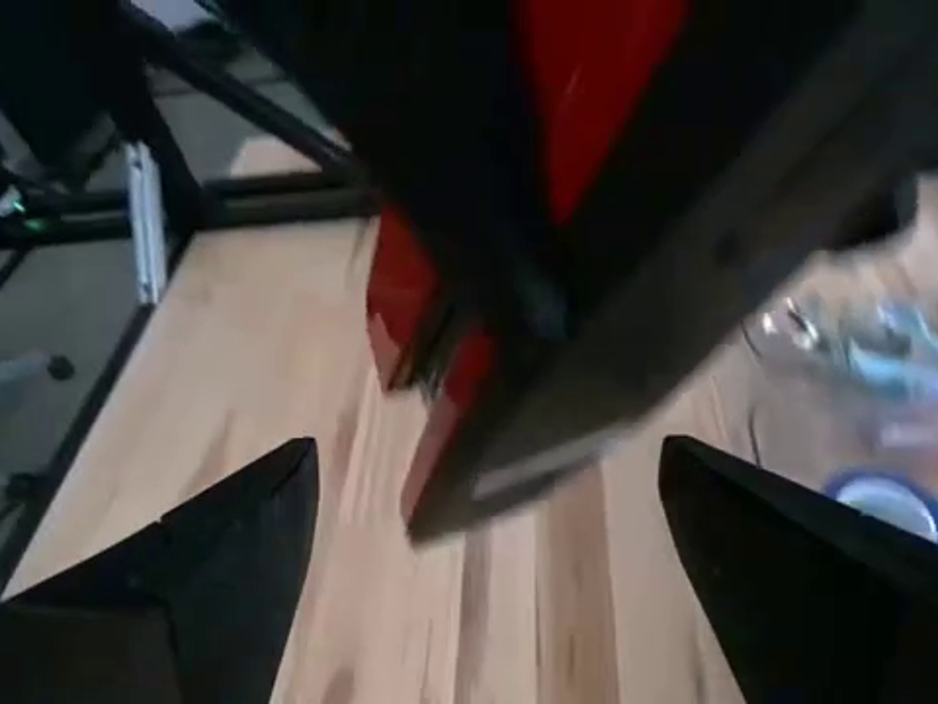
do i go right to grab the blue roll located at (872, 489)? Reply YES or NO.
YES.
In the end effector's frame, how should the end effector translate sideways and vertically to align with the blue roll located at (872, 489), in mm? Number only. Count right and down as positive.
215, 125
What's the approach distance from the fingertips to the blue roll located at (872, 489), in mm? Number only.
186
